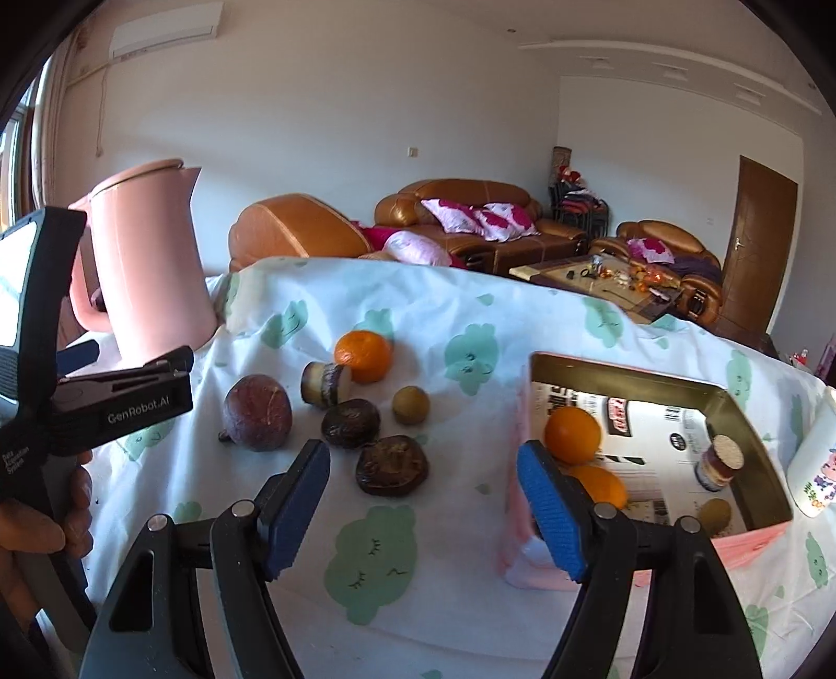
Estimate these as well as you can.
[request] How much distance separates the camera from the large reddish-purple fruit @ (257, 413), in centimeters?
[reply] About 17.1 centimeters
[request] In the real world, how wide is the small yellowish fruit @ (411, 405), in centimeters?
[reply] About 2.7 centimeters
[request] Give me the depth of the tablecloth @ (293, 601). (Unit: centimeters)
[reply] About 11.2 centimeters
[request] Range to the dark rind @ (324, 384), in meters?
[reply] About 0.217 meters
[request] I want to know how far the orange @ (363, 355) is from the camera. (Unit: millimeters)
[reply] About 247 millimeters
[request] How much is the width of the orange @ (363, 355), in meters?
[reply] About 0.048 meters
